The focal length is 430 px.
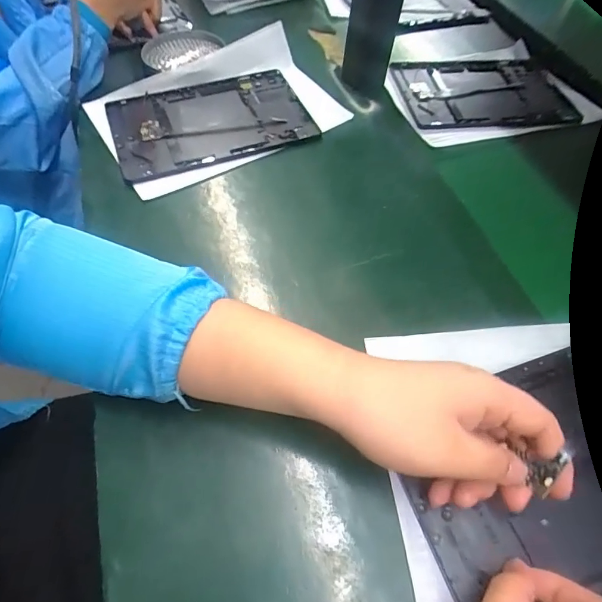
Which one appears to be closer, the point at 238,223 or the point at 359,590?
the point at 359,590

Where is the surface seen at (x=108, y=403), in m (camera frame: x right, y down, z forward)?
(-0.145, 0.077, 0.320)

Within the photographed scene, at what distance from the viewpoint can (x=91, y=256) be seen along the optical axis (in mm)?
321

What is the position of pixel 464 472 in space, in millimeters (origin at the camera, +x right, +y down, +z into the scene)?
(94, 99, 246)

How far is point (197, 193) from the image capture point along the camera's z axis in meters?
0.466

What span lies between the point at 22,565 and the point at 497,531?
37.8cm

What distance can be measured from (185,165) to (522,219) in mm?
466

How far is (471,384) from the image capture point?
0.263 meters

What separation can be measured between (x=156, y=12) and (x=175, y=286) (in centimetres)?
52.0

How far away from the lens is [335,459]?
1.019ft

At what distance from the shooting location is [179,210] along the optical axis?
0.454 m

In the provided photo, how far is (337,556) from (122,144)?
47.7 cm

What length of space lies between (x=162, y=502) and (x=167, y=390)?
0.082m

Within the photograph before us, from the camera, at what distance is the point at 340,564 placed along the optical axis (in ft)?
0.928

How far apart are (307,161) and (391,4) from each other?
0.199 m

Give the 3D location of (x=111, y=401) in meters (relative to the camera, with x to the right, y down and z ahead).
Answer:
(-0.142, 0.075, 0.320)

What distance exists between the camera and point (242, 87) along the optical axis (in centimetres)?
56.7

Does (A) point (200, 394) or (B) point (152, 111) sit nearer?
(A) point (200, 394)

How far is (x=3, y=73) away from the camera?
48.3cm

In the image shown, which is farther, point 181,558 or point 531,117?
point 531,117

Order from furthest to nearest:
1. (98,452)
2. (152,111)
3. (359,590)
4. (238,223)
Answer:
(152,111), (238,223), (98,452), (359,590)

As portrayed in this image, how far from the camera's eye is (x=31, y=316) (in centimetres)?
30.3

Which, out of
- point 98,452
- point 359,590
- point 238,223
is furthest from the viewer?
point 238,223
